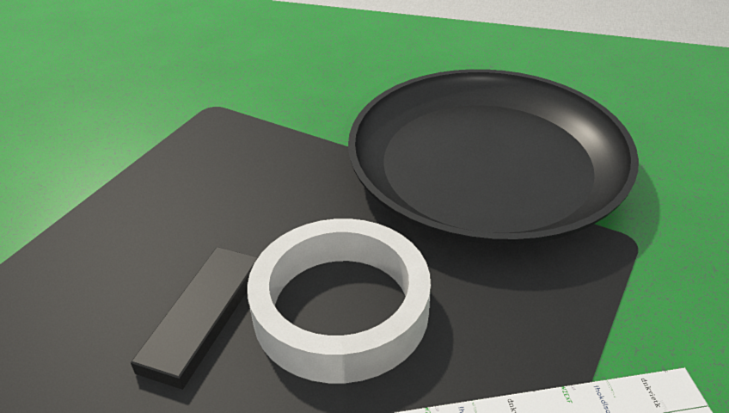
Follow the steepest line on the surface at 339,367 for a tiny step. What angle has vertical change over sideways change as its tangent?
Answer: ~90 degrees
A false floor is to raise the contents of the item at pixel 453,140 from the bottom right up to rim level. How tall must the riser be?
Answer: ~1.8 centimetres
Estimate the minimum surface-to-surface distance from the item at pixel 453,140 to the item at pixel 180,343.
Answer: ~8.0 centimetres
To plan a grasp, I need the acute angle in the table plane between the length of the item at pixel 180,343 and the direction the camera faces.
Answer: ~21 degrees
